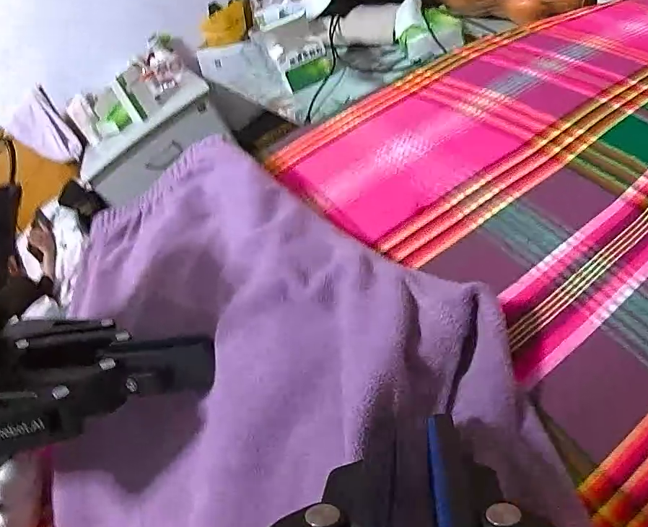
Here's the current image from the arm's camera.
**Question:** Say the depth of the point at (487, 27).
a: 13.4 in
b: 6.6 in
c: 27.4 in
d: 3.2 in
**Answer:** c

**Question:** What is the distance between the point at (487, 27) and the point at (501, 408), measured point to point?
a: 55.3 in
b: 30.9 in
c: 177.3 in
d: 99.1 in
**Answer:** b

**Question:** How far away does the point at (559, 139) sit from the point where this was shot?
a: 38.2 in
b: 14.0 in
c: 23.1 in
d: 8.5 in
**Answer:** d

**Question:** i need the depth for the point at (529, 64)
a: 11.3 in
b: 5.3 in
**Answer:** a

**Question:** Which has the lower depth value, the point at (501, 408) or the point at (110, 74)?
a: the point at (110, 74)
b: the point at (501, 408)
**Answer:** b

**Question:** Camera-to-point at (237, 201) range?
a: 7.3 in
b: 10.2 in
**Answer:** b

